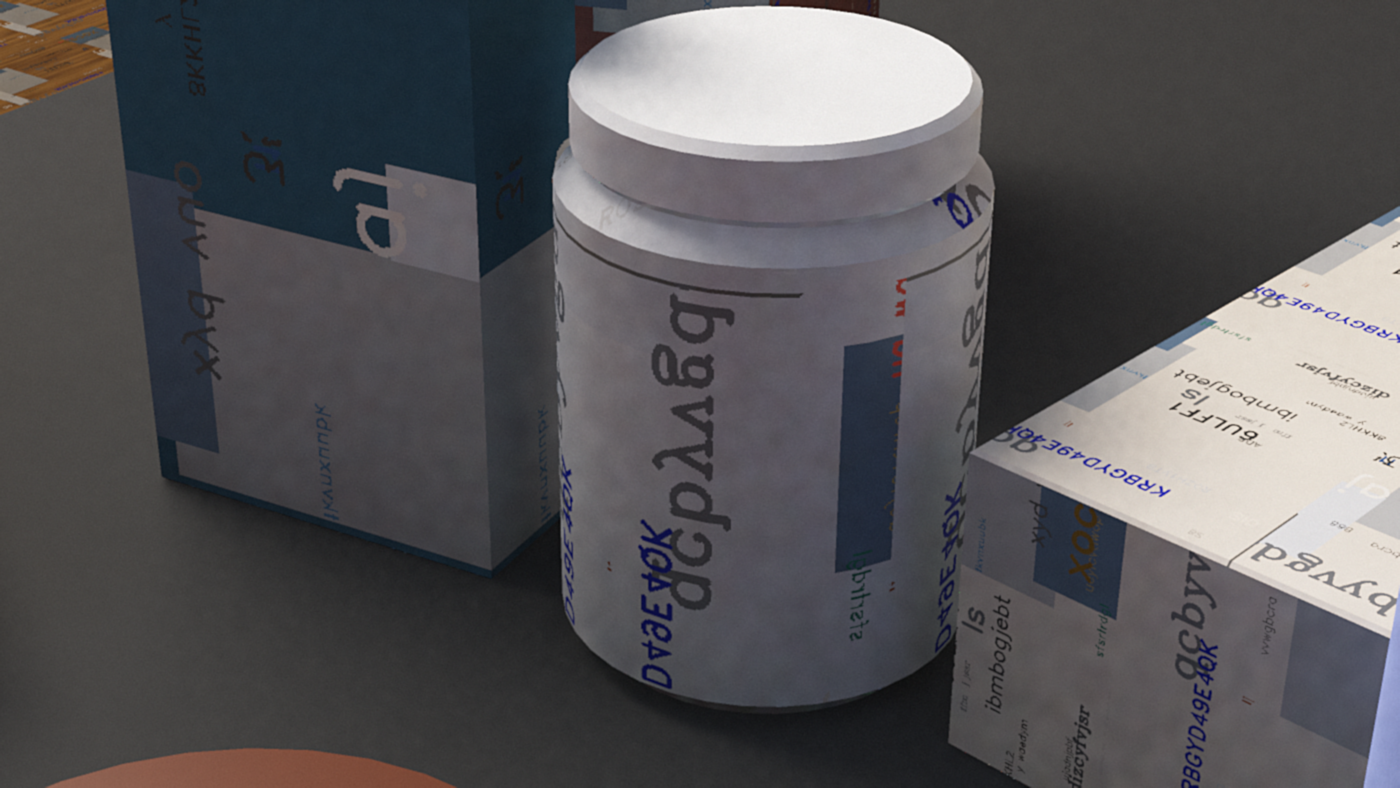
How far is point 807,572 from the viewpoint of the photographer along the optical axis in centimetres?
42.1

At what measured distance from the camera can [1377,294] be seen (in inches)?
18.06

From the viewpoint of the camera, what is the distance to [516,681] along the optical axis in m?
0.451

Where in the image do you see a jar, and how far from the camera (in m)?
[768, 351], 0.399 m

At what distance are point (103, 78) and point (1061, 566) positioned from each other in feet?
1.439

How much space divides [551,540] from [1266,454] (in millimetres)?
161

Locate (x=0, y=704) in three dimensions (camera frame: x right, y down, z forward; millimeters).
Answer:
(-133, 59, 443)

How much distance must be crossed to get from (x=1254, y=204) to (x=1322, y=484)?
0.902ft

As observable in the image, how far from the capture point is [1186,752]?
0.392 meters

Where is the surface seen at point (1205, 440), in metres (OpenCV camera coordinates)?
(0.088, 0.008, 0.407)

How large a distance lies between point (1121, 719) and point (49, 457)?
255 millimetres

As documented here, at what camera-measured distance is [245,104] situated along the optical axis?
0.459 meters

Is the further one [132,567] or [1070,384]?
[1070,384]

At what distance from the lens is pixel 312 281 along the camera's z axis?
470 mm

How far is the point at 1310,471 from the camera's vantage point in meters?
0.398

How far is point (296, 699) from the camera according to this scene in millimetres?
445

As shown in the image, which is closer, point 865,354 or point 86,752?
point 865,354

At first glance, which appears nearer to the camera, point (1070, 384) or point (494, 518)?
point (494, 518)
